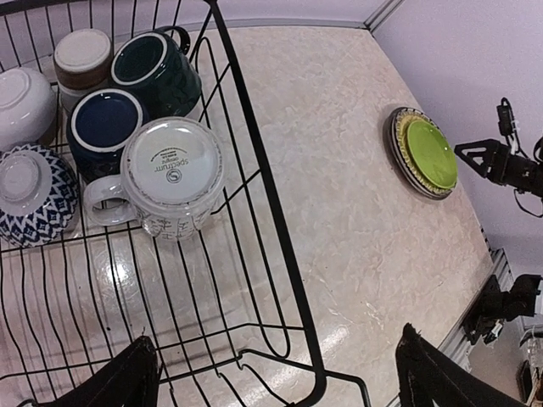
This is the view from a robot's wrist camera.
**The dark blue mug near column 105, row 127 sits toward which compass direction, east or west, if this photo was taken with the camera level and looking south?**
east

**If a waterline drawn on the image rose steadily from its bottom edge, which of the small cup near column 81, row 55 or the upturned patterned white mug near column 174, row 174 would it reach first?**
the upturned patterned white mug

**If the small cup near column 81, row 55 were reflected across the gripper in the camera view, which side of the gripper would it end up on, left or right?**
right

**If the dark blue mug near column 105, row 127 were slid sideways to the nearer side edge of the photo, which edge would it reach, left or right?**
left

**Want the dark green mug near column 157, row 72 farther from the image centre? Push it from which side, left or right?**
right

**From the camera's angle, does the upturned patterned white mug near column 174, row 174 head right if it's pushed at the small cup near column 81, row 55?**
no

